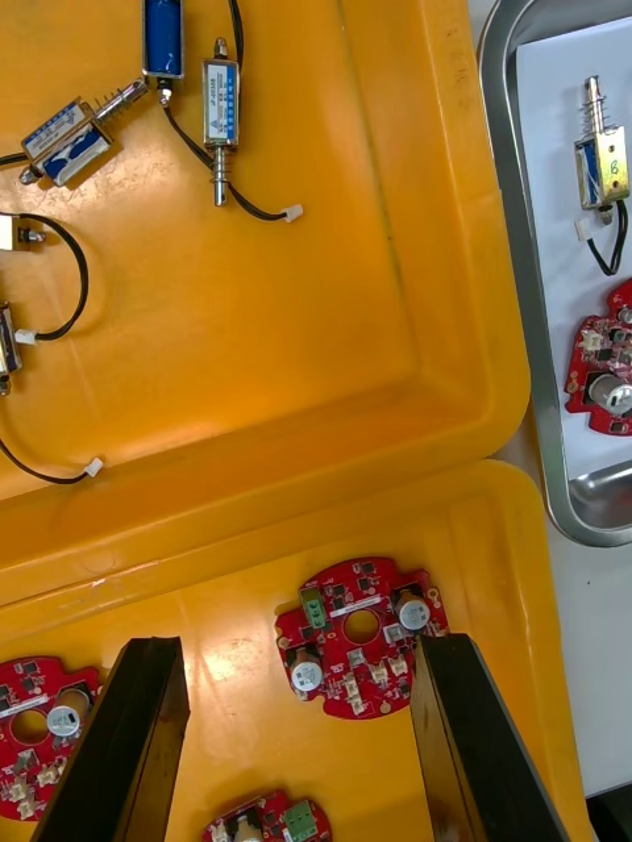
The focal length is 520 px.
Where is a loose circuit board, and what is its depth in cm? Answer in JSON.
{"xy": [356, 637], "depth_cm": 28.1}
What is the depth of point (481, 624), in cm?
27.7
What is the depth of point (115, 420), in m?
0.24
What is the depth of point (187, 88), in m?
0.21
